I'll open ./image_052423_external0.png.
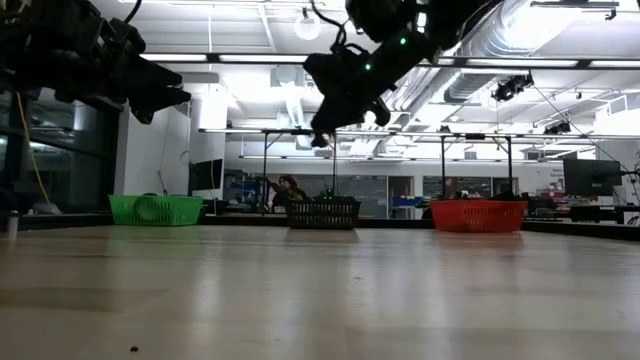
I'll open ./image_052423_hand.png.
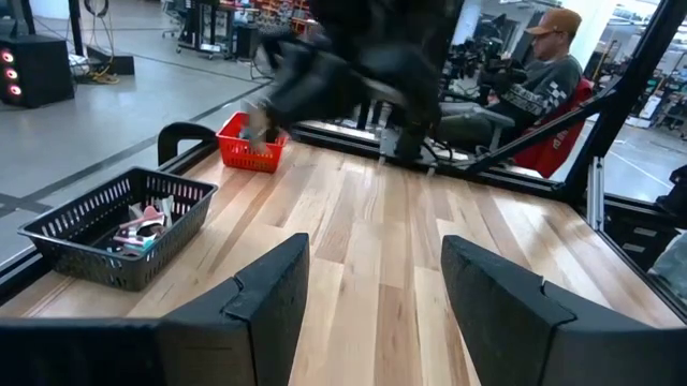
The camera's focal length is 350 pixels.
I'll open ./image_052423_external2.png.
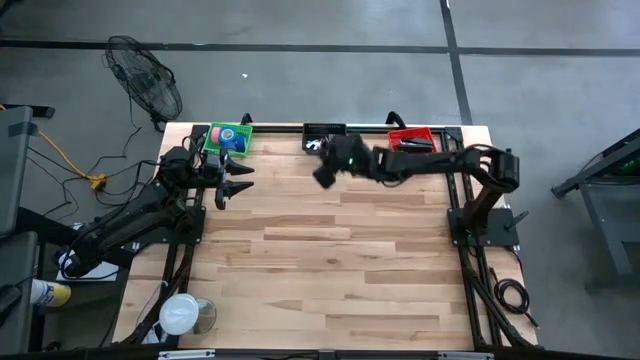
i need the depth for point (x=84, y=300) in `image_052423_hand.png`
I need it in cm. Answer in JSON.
{"value_cm": 31.1}
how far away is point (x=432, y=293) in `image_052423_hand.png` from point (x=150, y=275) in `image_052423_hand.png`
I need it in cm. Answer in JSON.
{"value_cm": 30.5}
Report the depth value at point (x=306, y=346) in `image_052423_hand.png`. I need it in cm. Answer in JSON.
{"value_cm": 31.4}
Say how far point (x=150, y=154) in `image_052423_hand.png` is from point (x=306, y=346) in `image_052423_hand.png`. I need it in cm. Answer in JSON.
{"value_cm": 245.5}
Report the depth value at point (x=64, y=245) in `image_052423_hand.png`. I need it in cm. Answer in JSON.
{"value_cm": 30.1}
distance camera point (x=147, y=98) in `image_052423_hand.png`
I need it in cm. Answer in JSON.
{"value_cm": 333.3}
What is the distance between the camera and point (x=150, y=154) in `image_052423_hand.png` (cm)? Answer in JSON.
{"value_cm": 235.8}
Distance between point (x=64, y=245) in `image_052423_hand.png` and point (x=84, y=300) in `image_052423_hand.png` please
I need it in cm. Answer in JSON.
{"value_cm": 5.4}
